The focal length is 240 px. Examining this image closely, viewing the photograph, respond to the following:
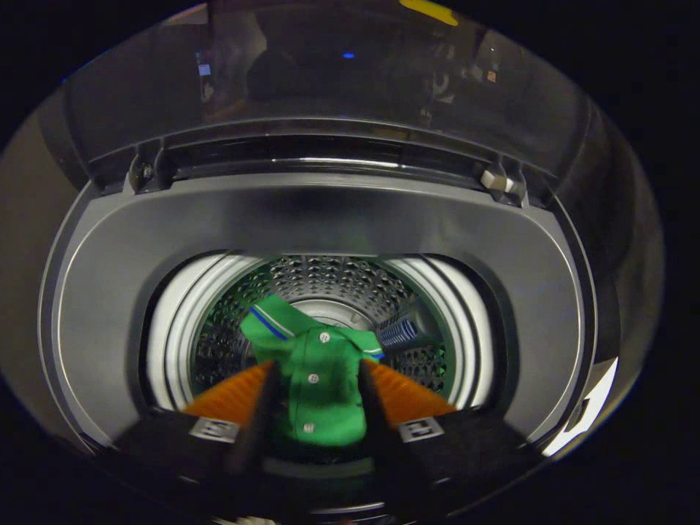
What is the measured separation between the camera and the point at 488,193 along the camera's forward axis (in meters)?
0.124

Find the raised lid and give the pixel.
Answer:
(324, 73)

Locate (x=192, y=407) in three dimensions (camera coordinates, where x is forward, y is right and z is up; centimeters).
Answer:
(7.1, -7.0, -7.7)

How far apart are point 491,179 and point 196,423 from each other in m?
0.201

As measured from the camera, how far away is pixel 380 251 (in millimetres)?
151

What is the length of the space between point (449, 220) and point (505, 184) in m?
0.051

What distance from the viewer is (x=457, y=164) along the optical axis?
121mm

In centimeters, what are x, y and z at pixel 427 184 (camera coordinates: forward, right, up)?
(11.6, 4.2, 4.7)

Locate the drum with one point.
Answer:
[316,281]

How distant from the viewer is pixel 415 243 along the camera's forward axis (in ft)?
0.473

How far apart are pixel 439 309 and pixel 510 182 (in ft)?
0.412

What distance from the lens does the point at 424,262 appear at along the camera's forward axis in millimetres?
184

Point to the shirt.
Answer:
(312,378)

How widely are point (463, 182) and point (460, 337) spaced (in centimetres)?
13.7

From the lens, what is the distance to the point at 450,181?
12.4 cm

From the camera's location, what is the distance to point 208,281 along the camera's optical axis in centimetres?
17.0

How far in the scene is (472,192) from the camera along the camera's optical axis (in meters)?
0.120
